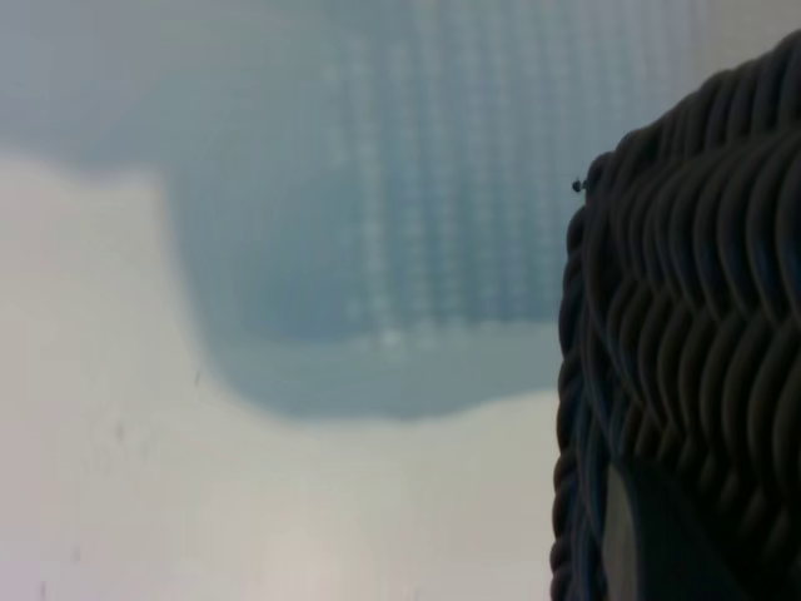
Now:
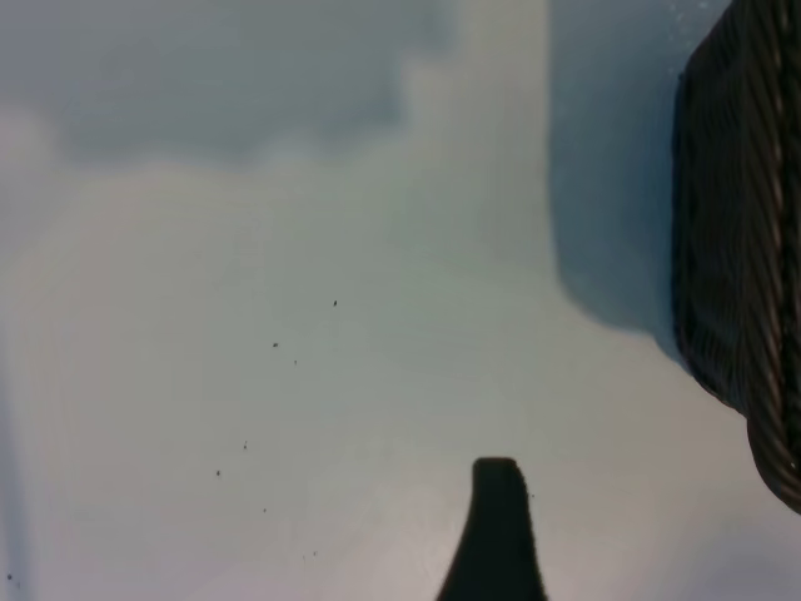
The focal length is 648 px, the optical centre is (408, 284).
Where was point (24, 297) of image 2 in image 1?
out of view
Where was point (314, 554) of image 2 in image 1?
out of view
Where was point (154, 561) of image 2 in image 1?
out of view
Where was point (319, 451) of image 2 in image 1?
[173, 557]
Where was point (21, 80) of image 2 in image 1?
out of view
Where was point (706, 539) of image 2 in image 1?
out of view
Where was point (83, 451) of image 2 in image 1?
out of view
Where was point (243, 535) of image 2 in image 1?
out of view
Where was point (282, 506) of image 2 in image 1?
out of view
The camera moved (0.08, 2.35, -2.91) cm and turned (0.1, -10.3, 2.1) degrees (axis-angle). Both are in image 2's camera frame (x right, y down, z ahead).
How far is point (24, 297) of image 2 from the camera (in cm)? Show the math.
Same point in image 1: out of view, so can't triangulate
Depth ~ 20.7 cm
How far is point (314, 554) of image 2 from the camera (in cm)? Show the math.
Same point in image 1: out of view, so can't triangulate
Depth ~ 23.5 cm
